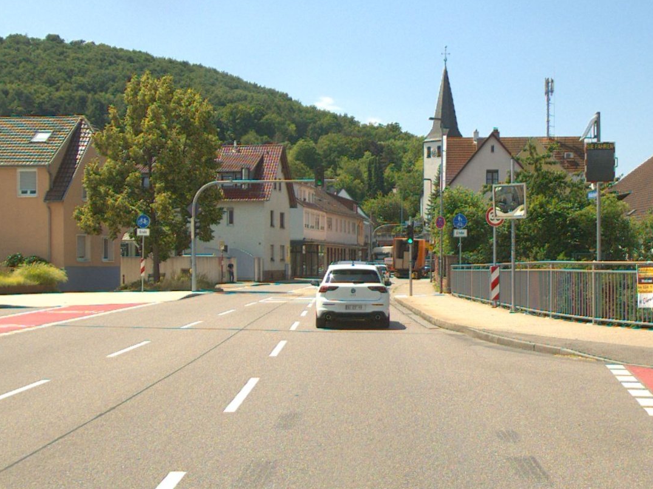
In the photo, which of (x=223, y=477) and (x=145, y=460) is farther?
(x=145, y=460)

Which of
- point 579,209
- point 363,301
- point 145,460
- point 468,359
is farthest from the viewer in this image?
point 579,209

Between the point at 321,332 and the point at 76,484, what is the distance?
565 inches

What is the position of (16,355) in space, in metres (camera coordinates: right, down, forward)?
(-5.22, 1.80, 16.92)

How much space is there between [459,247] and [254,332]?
29597mm

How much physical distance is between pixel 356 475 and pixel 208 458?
4.51 ft

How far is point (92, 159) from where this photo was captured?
190 ft

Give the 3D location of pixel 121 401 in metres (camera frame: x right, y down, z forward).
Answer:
(-2.29, 1.69, 11.13)

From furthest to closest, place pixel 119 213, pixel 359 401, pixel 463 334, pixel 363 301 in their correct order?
1. pixel 119 213
2. pixel 363 301
3. pixel 463 334
4. pixel 359 401

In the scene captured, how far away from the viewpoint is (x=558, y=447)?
8278mm

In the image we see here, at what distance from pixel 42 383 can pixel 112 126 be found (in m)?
40.0

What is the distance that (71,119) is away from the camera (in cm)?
5902

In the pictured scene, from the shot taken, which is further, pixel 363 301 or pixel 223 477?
pixel 363 301

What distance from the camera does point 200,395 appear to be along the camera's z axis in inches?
456

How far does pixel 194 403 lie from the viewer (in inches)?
433

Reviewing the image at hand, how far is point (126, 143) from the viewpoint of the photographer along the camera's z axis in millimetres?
52381

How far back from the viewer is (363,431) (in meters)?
9.18

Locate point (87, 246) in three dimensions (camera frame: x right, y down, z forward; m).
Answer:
(-13.76, 0.11, 57.69)

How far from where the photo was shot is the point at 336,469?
7494 millimetres

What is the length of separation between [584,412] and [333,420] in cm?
270

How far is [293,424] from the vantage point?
31.3ft

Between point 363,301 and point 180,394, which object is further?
point 363,301

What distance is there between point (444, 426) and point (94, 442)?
3245 millimetres
